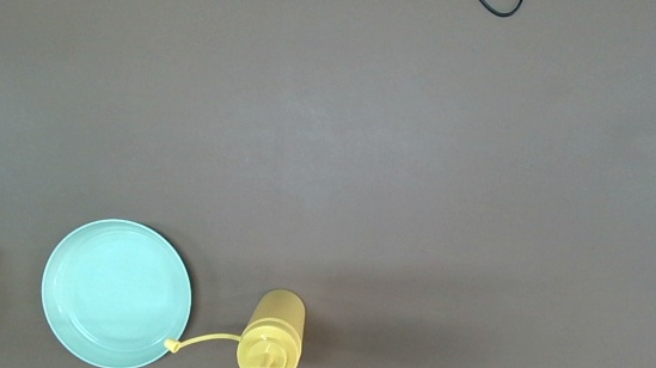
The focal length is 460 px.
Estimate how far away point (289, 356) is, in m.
0.45
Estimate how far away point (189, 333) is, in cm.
62.4
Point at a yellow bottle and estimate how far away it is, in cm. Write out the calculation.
Position in the image: (273, 336)
Endpoints: (246, 328), (301, 346)
Apparent size = √((301 − 246)² + (346 − 328)²) = 58 px
Physical size ≈ 5.8 cm
Distance = focal length × physical size / apparent size = 460 × 5.8 / 58 = 46.0 cm
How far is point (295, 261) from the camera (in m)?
0.61
